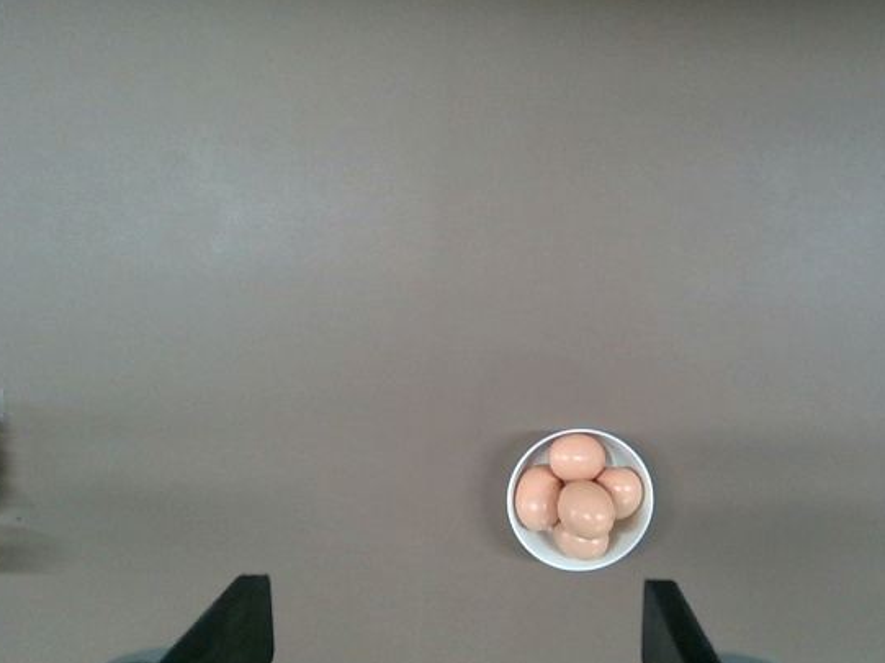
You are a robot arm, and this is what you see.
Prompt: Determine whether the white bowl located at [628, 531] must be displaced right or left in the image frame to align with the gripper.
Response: left

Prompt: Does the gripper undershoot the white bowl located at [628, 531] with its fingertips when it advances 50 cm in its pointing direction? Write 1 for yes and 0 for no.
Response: 0

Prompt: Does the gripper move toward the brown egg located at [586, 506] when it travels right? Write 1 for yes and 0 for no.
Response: 1

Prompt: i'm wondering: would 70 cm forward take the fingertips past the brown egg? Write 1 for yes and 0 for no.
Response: 1

